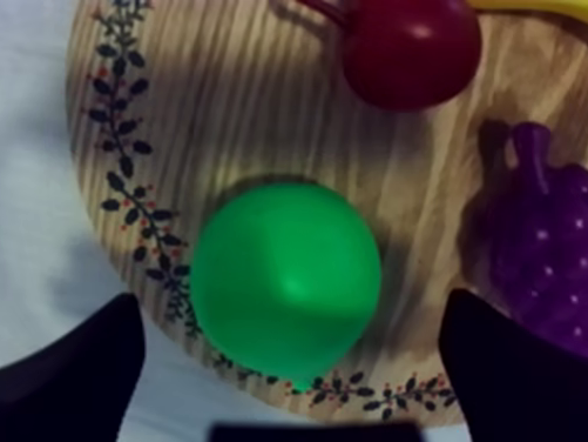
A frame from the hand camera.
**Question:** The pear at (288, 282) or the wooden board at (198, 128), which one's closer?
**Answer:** pear

